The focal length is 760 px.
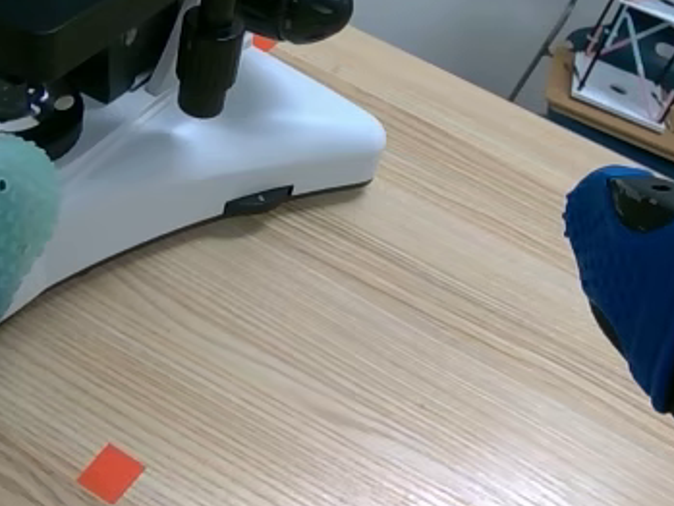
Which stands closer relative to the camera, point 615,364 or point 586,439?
point 586,439

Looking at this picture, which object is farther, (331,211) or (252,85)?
(331,211)

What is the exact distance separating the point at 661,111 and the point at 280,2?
42.87 inches

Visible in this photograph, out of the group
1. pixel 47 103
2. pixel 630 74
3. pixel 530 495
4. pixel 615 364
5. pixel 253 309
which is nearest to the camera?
pixel 47 103

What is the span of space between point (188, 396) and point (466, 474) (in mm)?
133

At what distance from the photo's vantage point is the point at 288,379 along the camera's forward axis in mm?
371

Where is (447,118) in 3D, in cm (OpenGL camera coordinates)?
(8.2, 10.0, -55.2)

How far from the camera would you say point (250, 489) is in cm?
33.1

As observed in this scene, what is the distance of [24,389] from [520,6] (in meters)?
1.362

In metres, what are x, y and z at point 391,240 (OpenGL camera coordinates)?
(0.032, 0.008, -0.452)

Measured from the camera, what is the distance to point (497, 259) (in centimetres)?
46.4

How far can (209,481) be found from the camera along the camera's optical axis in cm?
33.0

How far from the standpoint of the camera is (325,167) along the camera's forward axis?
43.1cm

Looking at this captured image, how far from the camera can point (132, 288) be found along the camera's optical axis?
1.255 feet

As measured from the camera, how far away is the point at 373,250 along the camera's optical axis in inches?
17.44

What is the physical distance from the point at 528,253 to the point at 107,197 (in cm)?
26.1

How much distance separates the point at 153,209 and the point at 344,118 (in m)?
0.125

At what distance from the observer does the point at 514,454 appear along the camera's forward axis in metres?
0.376

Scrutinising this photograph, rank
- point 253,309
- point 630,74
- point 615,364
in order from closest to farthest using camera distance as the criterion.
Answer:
1. point 253,309
2. point 615,364
3. point 630,74

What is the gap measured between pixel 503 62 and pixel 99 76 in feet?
4.474

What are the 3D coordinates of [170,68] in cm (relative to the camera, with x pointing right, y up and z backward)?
(-8.0, 8.9, -36.1)

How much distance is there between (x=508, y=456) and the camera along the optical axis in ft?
1.227

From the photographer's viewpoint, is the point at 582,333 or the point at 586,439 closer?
the point at 586,439
